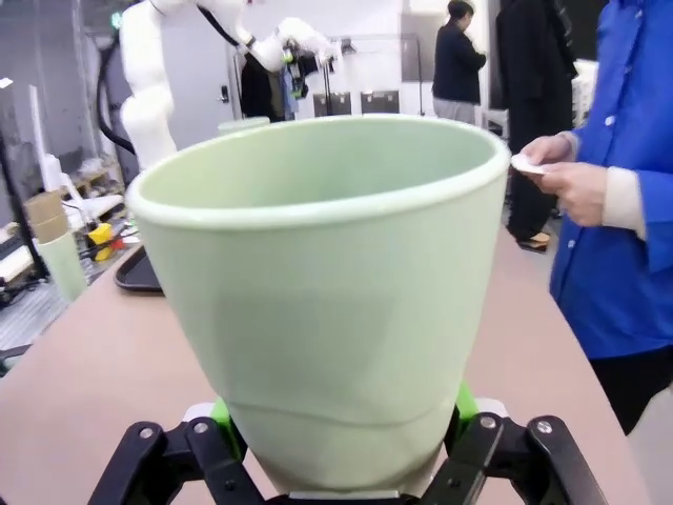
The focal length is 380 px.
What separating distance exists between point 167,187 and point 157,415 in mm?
247

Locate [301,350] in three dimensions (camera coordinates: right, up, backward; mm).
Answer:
(-7, -15, -65)

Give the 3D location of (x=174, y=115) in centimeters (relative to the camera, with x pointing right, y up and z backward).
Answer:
(-196.7, 173.0, -395.0)

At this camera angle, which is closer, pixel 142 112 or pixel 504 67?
pixel 142 112

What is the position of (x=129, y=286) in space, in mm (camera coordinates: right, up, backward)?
(-264, -30, -426)

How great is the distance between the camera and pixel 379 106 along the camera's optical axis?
12.827 feet

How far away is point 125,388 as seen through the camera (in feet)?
0.958

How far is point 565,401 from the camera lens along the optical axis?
0.243 m

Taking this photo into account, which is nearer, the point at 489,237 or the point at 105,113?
the point at 489,237

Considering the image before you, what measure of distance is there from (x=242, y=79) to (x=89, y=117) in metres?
1.661

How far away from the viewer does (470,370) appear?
289mm

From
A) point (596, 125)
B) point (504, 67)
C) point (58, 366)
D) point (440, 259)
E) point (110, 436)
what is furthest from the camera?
point (504, 67)

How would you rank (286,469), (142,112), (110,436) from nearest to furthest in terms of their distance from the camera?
(286,469) → (110,436) → (142,112)

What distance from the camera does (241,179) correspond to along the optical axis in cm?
11.4

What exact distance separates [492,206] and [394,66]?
4.235 m

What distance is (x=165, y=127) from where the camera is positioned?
85.7 cm

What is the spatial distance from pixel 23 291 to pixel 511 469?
1023 millimetres

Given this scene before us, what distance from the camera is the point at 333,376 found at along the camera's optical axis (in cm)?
6.8

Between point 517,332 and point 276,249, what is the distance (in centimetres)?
32.5

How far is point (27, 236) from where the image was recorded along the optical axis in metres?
0.592

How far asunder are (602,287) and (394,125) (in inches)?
19.92

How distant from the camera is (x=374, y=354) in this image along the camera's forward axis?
0.219ft
